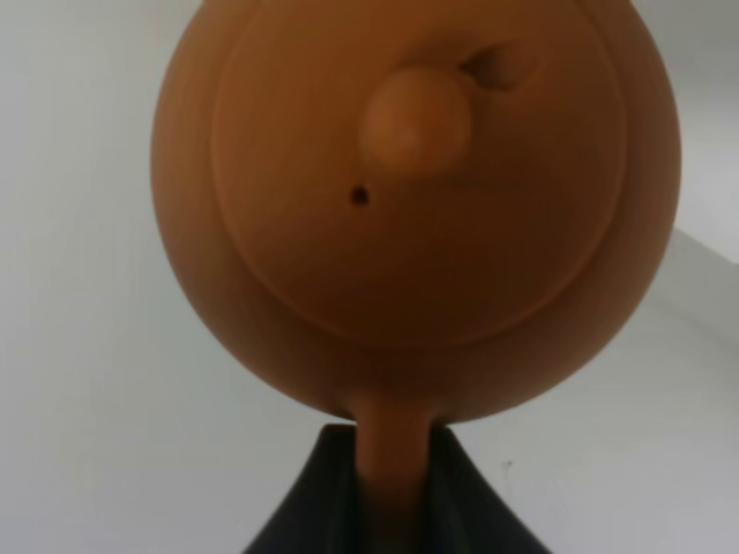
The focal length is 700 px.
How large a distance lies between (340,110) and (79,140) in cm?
29.2

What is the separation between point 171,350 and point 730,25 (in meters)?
0.275

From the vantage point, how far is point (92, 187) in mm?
347

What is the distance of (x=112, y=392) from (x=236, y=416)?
64 mm

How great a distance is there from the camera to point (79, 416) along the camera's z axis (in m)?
0.359

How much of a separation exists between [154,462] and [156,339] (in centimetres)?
6.5

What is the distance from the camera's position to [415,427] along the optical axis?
3.90 inches

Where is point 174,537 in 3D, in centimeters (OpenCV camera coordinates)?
(-9.8, 13.7, 36.6)

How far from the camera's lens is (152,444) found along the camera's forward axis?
14.30 inches

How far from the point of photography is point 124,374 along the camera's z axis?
0.357 metres

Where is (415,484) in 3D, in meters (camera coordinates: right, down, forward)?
(0.007, 0.029, 0.097)

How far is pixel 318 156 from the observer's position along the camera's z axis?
0.094 m

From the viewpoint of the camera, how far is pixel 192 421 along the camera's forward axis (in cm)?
36.0

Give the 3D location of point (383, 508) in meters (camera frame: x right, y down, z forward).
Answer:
(0.003, 0.032, 0.097)

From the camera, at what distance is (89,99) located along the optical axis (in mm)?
347

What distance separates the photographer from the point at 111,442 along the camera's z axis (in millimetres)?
362

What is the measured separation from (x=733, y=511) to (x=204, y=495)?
25.9 centimetres
